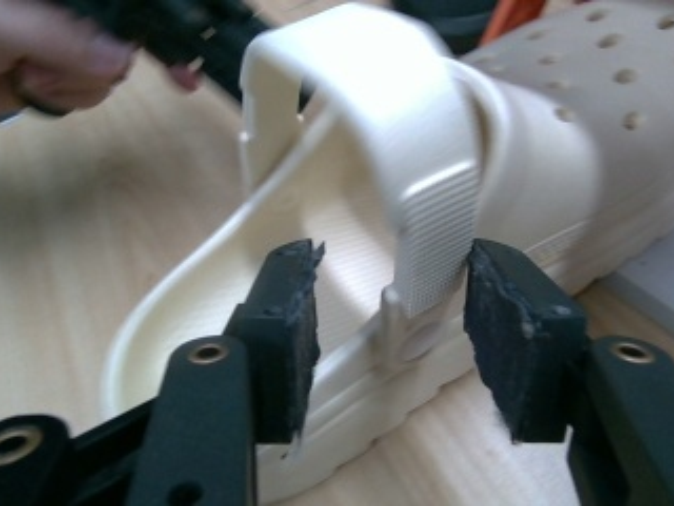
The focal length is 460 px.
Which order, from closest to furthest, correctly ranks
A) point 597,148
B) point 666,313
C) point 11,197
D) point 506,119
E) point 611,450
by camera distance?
point 611,450
point 506,119
point 597,148
point 666,313
point 11,197

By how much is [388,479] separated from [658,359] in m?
0.119

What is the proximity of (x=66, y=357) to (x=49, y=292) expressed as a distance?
4.7 centimetres

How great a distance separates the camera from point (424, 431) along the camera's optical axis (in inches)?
6.64

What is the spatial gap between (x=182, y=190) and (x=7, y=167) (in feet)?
0.487

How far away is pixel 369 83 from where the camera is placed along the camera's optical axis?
10.2cm

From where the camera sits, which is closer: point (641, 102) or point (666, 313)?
point (641, 102)

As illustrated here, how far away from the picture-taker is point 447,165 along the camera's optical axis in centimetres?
10.3

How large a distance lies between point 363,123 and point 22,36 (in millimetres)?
172

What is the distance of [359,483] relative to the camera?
16.3cm

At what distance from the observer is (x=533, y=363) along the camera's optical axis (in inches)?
2.83

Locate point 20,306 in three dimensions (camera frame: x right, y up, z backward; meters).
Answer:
(-0.166, -0.028, -0.246)

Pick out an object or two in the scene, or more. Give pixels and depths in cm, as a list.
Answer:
- strap (426,159): 10.2 cm

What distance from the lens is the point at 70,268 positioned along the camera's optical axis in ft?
0.836

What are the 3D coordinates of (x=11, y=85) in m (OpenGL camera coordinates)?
(-0.151, 0.078, -0.217)

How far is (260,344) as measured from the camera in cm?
7.3

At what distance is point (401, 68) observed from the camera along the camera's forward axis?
4.07 inches

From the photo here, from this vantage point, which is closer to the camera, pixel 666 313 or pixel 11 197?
pixel 666 313
